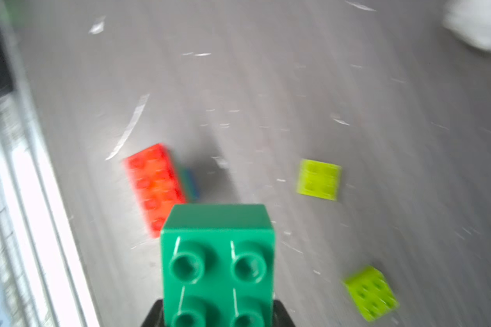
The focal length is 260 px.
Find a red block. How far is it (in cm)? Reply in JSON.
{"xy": [152, 173], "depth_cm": 21.0}
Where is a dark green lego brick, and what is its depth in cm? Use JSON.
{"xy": [217, 240], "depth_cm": 6.9}
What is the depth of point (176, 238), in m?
0.07
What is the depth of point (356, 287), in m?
0.24
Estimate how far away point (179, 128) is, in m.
0.29
